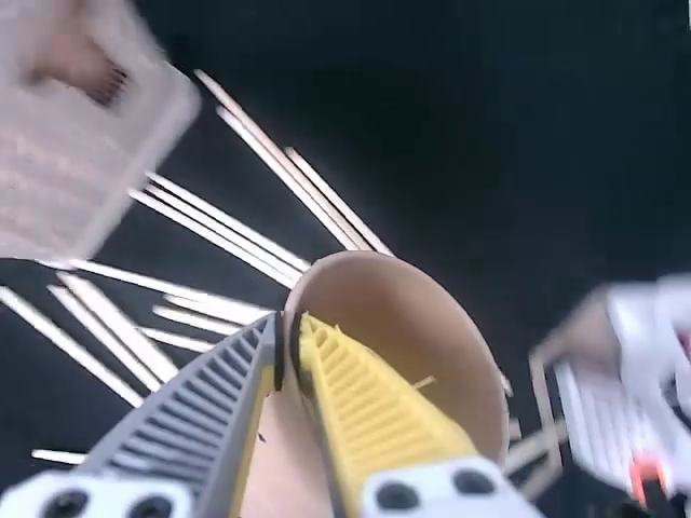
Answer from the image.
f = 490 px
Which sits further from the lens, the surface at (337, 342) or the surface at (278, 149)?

the surface at (278, 149)

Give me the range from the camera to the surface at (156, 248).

320 millimetres

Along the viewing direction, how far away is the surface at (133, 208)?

324 millimetres

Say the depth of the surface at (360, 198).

319 millimetres

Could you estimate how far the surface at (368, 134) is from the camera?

322 millimetres

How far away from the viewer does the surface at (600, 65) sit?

321 millimetres

